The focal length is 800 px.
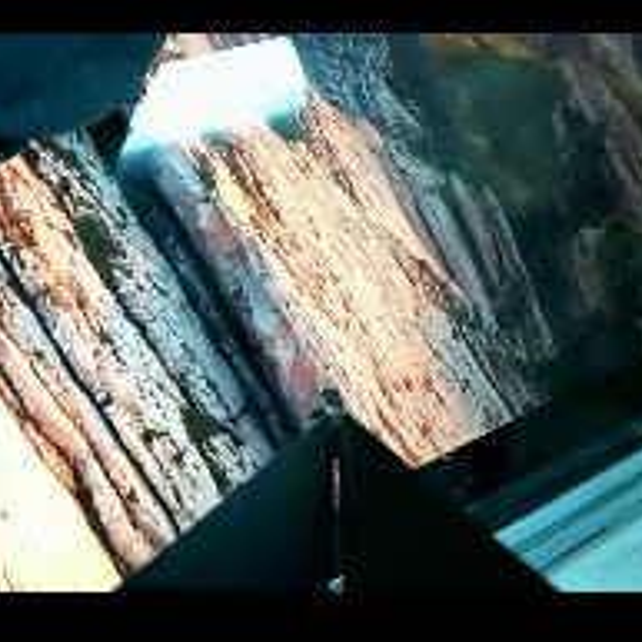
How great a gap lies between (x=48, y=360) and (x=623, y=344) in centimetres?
41.9

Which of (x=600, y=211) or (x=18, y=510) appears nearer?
(x=18, y=510)

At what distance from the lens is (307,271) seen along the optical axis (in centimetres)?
53.0

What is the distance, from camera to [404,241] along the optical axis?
55.9 centimetres

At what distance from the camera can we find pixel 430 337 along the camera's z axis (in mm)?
556

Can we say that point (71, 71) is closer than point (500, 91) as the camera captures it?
Yes

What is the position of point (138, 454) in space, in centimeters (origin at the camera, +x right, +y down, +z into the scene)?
(-10.9, 7.9, 47.4)

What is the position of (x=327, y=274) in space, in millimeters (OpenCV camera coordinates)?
(4, -31, 534)

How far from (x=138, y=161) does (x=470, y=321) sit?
25.2 cm

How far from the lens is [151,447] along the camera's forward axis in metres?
0.478

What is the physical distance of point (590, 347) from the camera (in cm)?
60.3

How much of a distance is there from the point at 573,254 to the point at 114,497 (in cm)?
37.8

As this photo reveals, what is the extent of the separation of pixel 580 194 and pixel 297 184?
233 millimetres

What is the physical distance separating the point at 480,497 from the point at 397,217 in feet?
0.663

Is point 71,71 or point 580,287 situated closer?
point 71,71

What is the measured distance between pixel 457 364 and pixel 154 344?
211 millimetres

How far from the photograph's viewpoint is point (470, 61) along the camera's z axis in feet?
1.980

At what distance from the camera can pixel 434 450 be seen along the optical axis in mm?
544

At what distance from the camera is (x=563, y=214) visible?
612mm

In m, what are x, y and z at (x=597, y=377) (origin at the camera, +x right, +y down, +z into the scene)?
(0.207, 0.043, 0.602)

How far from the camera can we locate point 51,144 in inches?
19.09
